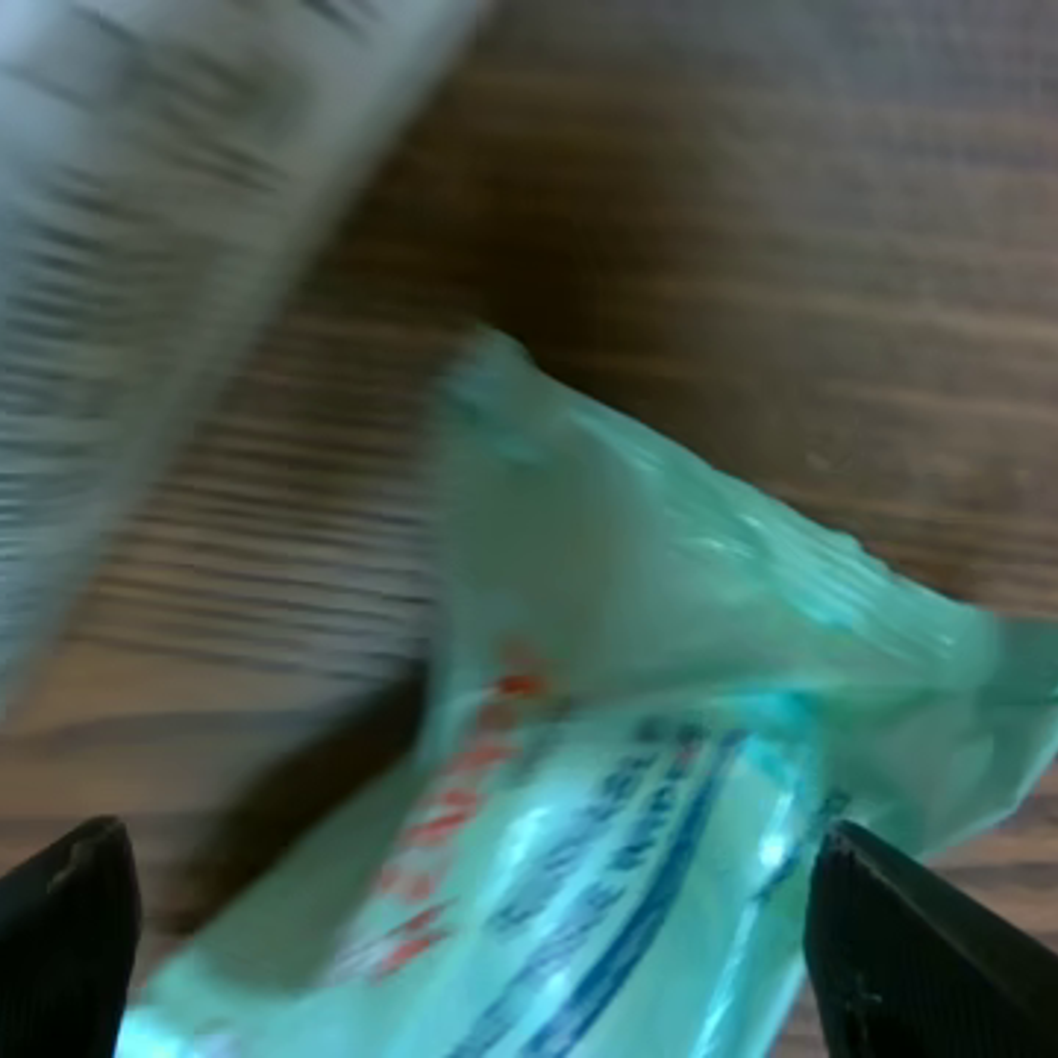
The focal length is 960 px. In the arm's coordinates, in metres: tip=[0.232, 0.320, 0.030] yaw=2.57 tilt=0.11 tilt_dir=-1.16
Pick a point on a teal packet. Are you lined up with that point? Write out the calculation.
Teal packet: pixel (706, 692)
Spot straight below the gripper: (480, 774)
Error right in the image ≈ 0.026 m
Error up in the image ≈ 0.010 m
Image right, in the arm's axes = (cos(yaw), sin(yaw)) = (cos(2.57), sin(2.57)) = (-0.841, 0.541)
Image up, in the arm's axes = (-sin(yaw), cos(yaw)) = (-0.541, -0.841)
Move = error right · image right + error up · image up = 0.026 · (-0.841, 0.541) + 0.010 · (-0.541, -0.841) = (-0.027, 0.006) m
Goal = tip + move = (0.232, 0.320) + (-0.027, 0.006) = (0.205, 0.326) m
Distance to move = √((-0.027)² + 0.006²) = 0.028 m
Lined up (within 0.02 m)? 0.028 ≥ 0.02, so no
